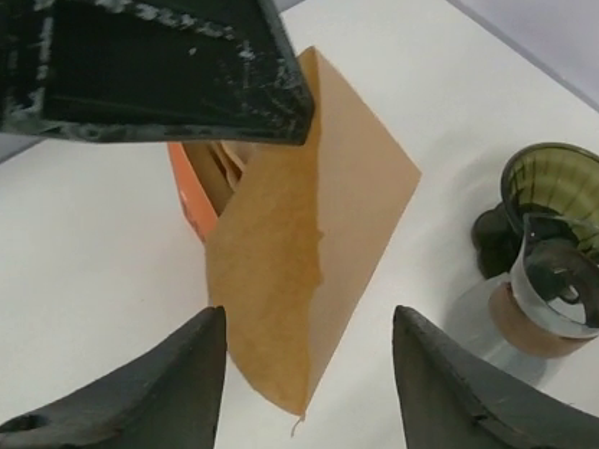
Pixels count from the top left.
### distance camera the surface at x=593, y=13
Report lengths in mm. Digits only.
553

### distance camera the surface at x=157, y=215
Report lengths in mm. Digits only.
469

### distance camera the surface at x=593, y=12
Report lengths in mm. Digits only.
552

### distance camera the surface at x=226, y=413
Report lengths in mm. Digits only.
387

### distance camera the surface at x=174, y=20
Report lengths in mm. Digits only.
117

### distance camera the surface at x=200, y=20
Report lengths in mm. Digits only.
122

